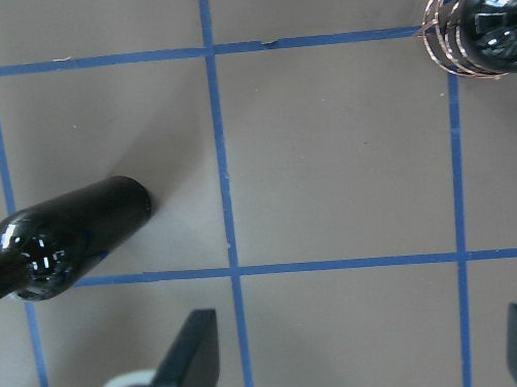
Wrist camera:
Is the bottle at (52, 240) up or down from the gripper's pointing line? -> down
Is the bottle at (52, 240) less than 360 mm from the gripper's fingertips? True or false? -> true
